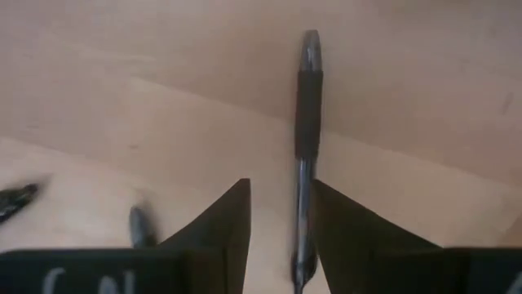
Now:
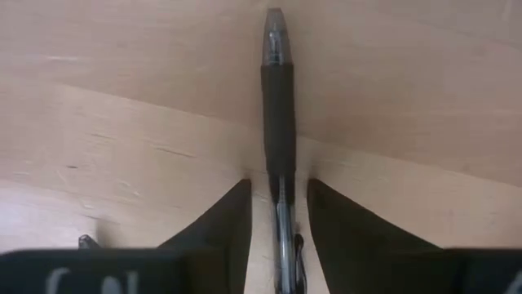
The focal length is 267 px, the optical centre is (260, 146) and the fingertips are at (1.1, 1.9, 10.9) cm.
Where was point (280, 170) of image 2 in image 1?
[306, 154]
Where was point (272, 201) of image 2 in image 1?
[295, 180]
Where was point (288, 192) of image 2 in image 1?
[311, 172]
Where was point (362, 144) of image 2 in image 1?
[371, 139]
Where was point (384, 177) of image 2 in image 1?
[386, 168]
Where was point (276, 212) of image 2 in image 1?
[297, 190]
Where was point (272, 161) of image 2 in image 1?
[299, 147]
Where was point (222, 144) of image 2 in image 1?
[257, 132]
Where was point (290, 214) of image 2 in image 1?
[309, 192]
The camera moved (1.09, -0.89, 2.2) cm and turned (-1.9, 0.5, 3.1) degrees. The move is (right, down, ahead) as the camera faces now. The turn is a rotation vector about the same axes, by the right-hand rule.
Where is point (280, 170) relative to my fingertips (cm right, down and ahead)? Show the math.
Match in image 1: (306, 154)
Lens distortion: small
With the camera's turn undone = (306, 154) rotated by (1.9, -0.5, -3.1) degrees = (304, 143)
Parallax in y = 143 - 170 = -27 px
Pixels from centre = 143 - 146 = -3 px
Depth = (focal length · move down - pixels from centre · move ahead) / parallax = (267 · (-0.89) - (-3) · 2.2) / (-27) = (-237.63 - (-6.6)) / (-27) = -231.03 / (-27) = 8.6 cm
Right of the camera = (x - centre x) · depth / focal length = (280 - 260) · 8.6 / 267 = 0.6 cm
Down from the camera = (y - centre y) · depth / focal length = (170 - 146) · 8.6 / 267 = 0.8 cm
From the fingertips = (right, down, depth) - fingertips = (0.6, 0.8, 8.6) - (1.1, 1.9, 10.9) = (-0.5, -1.1, -2.3) cm
Would the fingertips close on that exact spot? no
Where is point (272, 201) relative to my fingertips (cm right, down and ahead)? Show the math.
Match in image 1: (295, 180)
Lens distortion: small
With the camera's turn undone = (295, 180) rotated by (1.9, -0.5, -3.1) degrees = (294, 169)
Parallax in y = 169 - 201 = -32 px
Pixels from centre = 169 - 146 = 23 px
Depth = (focal length · move down - pixels from centre · move ahead) / parallax = (267 · (-0.89) - 23 · 2.2) / (-32) = (-237.63 - 50.6) / (-32) = -288.23 / (-32) = 9.0 cm
Right of the camera = (x - centre x) · depth / focal length = (272 - 260) · 9.0 / 267 = 0.4 cm
Down from the camera = (y - centre y) · depth / focal length = (201 - 146) · 9.0 / 267 = 1.9 cm
From the fingertips = (right, down, depth) - fingertips = (0.4, 1.9, 9.0) - (1.1, 1.9, 10.9) = (-0.7, 0.0, -1.9) cm
Would the fingertips close on that exact spot? yes
